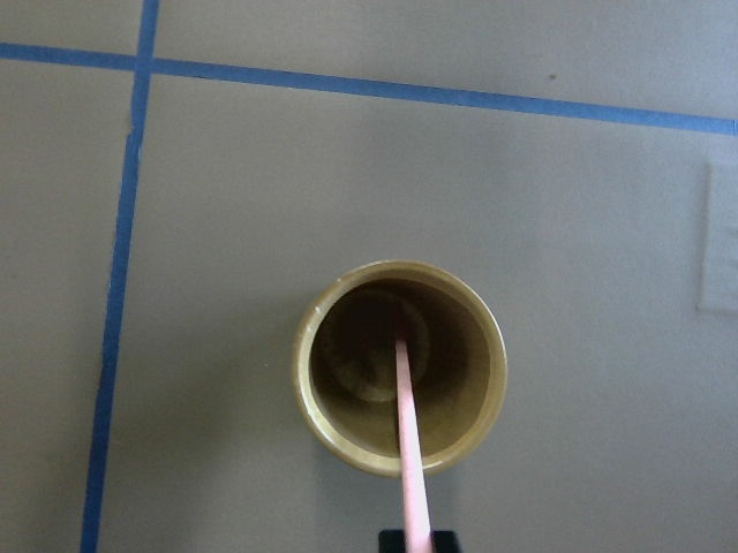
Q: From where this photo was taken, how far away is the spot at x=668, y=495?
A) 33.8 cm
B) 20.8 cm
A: A
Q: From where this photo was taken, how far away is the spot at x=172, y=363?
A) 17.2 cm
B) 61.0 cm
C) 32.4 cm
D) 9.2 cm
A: C
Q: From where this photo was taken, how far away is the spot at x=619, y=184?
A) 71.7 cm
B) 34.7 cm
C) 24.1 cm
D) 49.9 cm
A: B
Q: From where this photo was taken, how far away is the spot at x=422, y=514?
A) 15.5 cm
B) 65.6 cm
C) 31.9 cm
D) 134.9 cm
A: A
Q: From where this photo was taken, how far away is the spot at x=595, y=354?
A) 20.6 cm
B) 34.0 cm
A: B
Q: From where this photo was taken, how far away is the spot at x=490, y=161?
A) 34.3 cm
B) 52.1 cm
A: A
